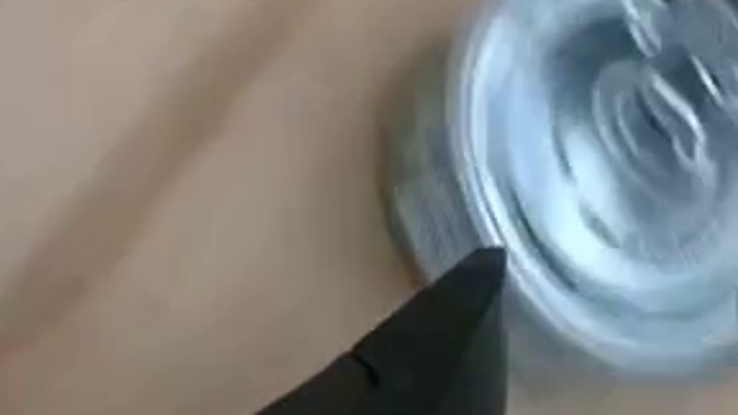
The image puts the point at (334,306) at a depth of 15.2 centimeters.
The point at (172,365) lies at roughly 14.2 centimeters from the camera.
Looking through the camera, the point at (411,188) is about 15.8 centimeters away.
The estimated depth of the point at (142,403) from the camera is 14.0 centimeters.
